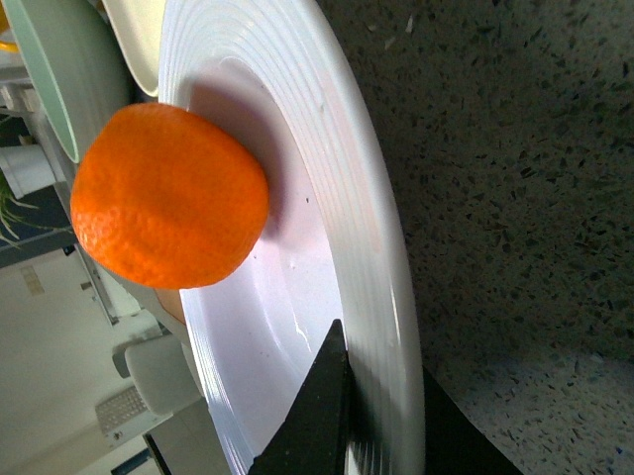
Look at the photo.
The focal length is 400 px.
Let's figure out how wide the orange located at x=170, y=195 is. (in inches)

2.6 in

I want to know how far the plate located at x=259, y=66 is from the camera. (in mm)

97 mm

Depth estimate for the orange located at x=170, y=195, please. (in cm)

12.9 cm

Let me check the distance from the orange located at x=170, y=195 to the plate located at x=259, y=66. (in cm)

5.5 cm

